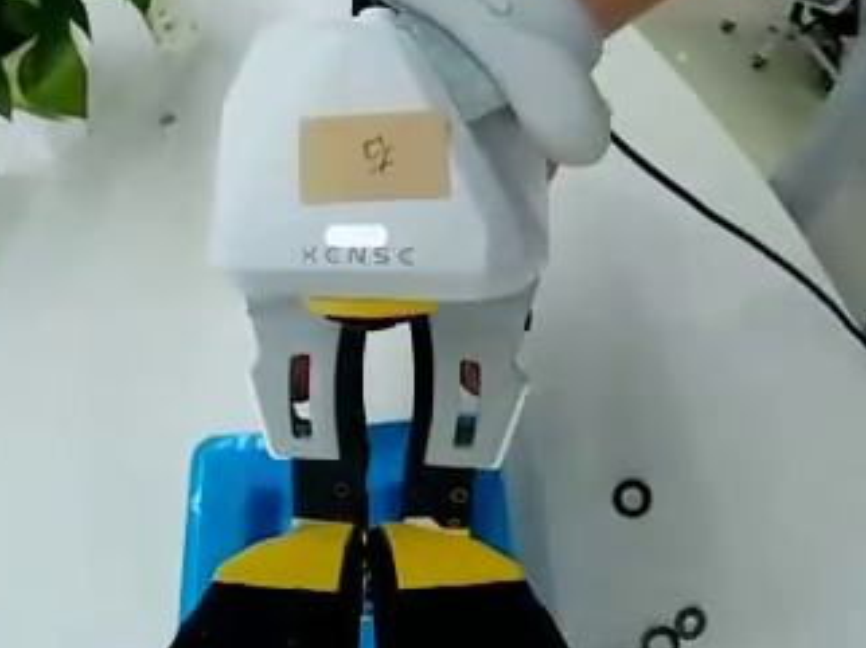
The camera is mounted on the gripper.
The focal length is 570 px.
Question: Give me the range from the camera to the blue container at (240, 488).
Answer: Looking through the camera, the blue container at (240, 488) is about 24 centimetres away.

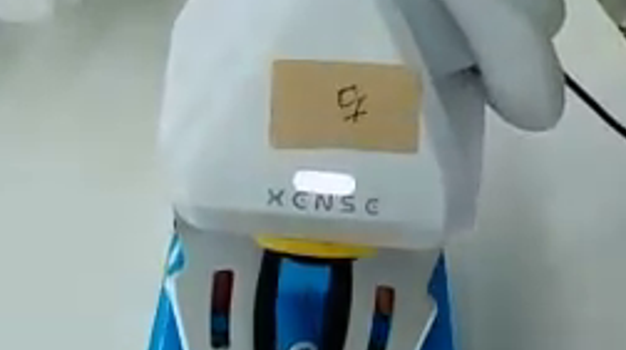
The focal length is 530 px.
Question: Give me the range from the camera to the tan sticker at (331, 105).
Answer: Looking through the camera, the tan sticker at (331, 105) is about 9 centimetres away.

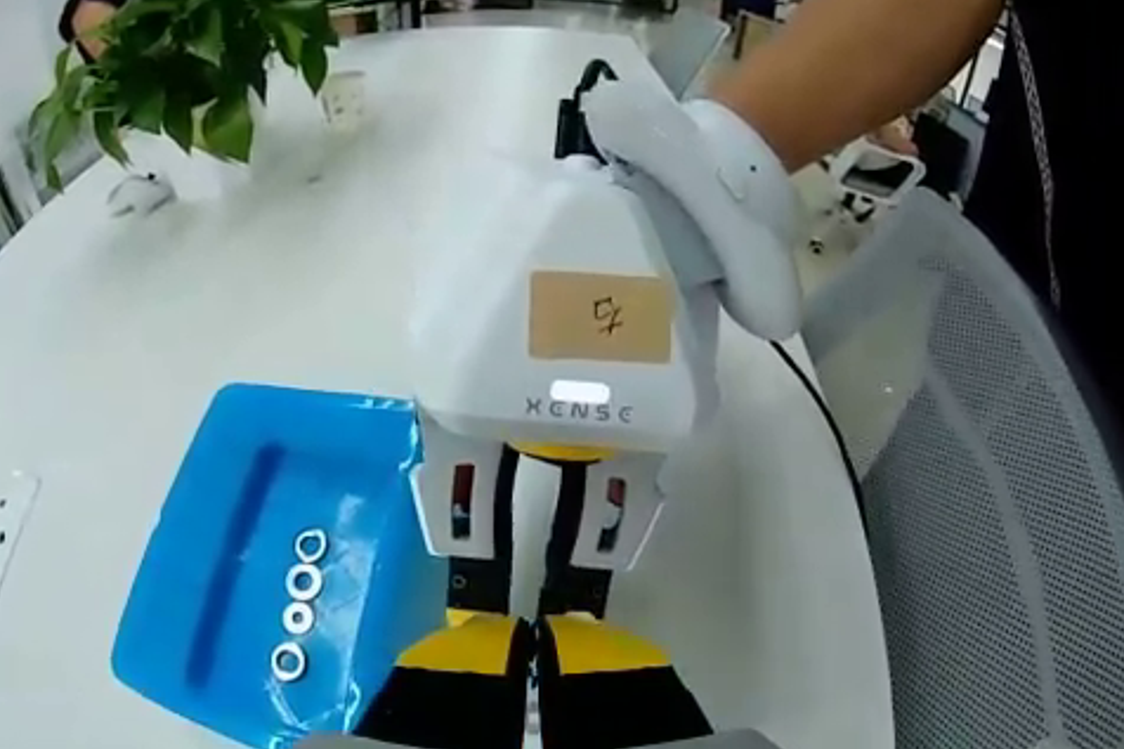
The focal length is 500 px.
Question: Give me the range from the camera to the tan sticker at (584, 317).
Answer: Looking through the camera, the tan sticker at (584, 317) is about 9 centimetres away.

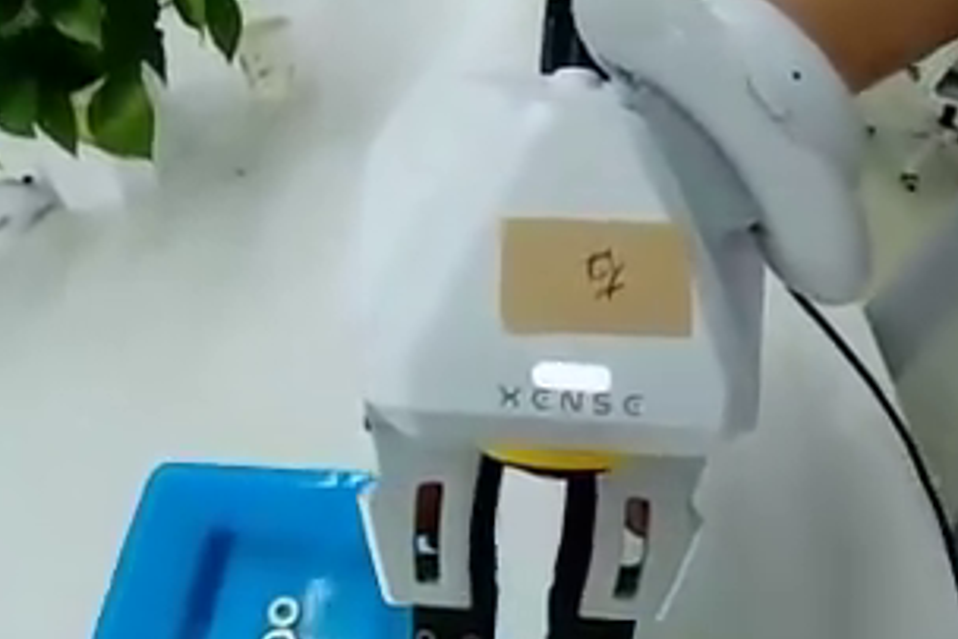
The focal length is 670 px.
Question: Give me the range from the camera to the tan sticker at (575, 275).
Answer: Looking through the camera, the tan sticker at (575, 275) is about 9 centimetres away.

